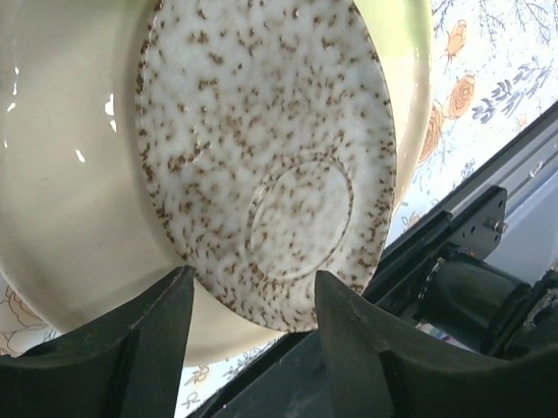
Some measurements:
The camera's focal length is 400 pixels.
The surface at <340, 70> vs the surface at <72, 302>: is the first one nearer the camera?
no
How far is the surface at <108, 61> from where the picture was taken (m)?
0.126 metres
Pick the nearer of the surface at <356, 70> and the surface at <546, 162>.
the surface at <356, 70>
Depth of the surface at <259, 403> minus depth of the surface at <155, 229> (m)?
0.094 metres
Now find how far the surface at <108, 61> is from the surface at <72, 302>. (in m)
0.084 metres
